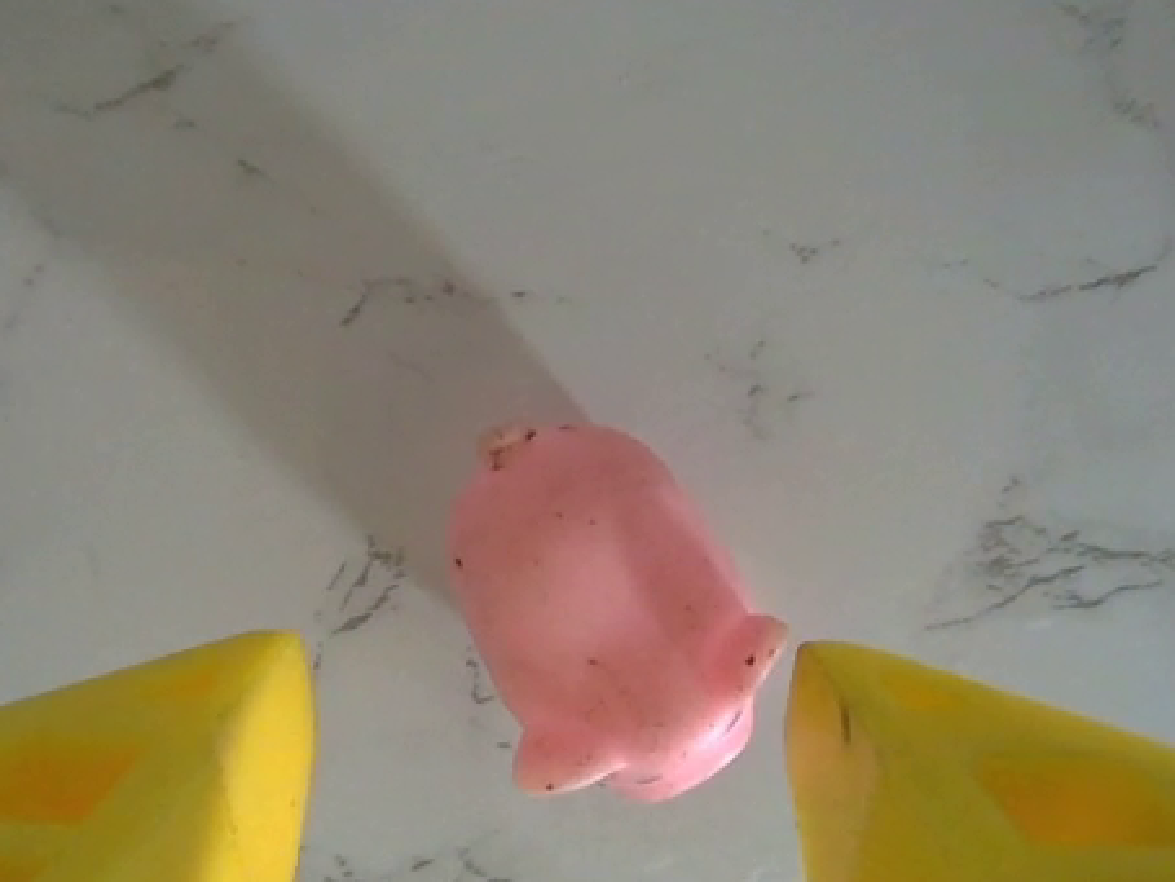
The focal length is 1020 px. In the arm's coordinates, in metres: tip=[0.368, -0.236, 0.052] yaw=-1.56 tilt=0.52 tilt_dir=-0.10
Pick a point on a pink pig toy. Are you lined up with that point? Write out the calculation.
Pink pig toy: pixel (619, 640)
Going straight down, the gripper lands at: (548, 653)
Offset right in the image ≈ 0.007 m
Offset up in the image ≈ 0.002 m
Image right, in the arm's axes = (cos(yaw), sin(yaw)) = (cos(-1.56), sin(-1.56)) = (0.011, -1.000)
Image up, in the arm's axes = (-sin(yaw), cos(yaw)) = (1.000, 0.011)
Move = offset right × image right + offset up × image up = 0.007 × (0.011, -1.000) + 0.002 × (1.000, 0.011) = (0.002, -0.007) m
New position = tip + move = (0.368, -0.236) + (0.002, -0.007) = (0.370, -0.243) m
Length of the move = √(0.002² + (-0.007)²) = 0.007 m
Lined up (within 0.02 m)? 0.007 < 0.02, so yes
